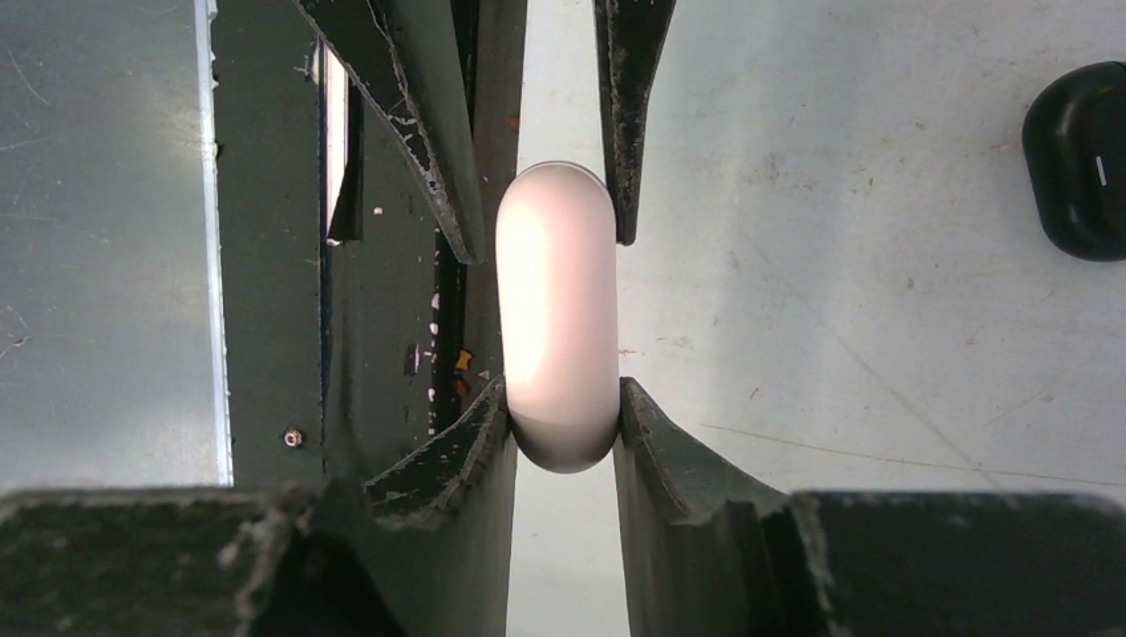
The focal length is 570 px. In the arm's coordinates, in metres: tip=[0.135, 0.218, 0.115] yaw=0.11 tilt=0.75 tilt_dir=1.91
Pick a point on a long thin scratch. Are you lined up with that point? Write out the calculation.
Long thin scratch: pixel (36, 93)
Where the gripper would land if it went straight down: (620, 319)
Gap right in the picture ≈ -0.304 m
Gap up in the picture ≈ 0.114 m
Picture right, in the arm's axes = (cos(yaw), sin(yaw)) = (cos(0.11), sin(0.11)) = (0.994, 0.110)
Picture up, in the arm's axes = (-sin(yaw), cos(yaw)) = (-0.110, 0.994)
Move = gap right × picture right + gap up × picture up = -0.304 × (0.994, 0.110) + 0.114 × (-0.110, 0.994) = (-0.315, 0.080) m
Target = tip + move = (0.135, 0.218) + (-0.315, 0.080) = (-0.180, 0.298) m
Distance to move = √((-0.315)² + 0.080²) = 0.325 m
Lined up (within 0.02 m)? 0.325 ≥ 0.02, so no
